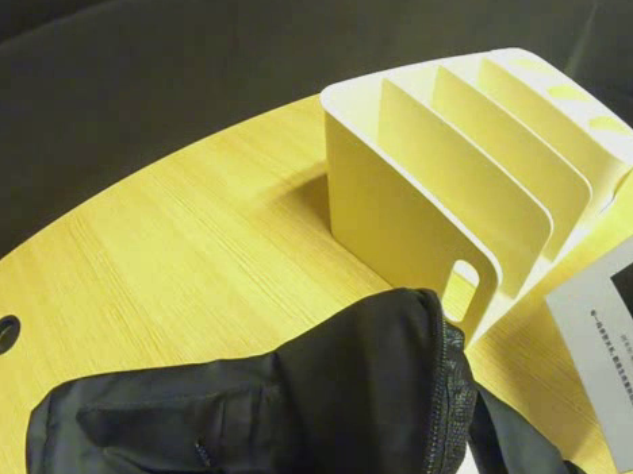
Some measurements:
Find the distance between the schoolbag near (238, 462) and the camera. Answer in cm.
The schoolbag near (238, 462) sits about 28.9 centimeters away.
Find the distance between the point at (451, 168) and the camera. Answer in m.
It's about 0.412 meters away.
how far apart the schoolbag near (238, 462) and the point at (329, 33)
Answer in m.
Somewhere around 0.684 meters.
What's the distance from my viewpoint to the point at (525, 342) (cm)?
Looks like 39.7 centimeters.
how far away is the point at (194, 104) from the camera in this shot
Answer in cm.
It's about 60.4 centimeters away.
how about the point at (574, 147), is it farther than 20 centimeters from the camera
Yes.
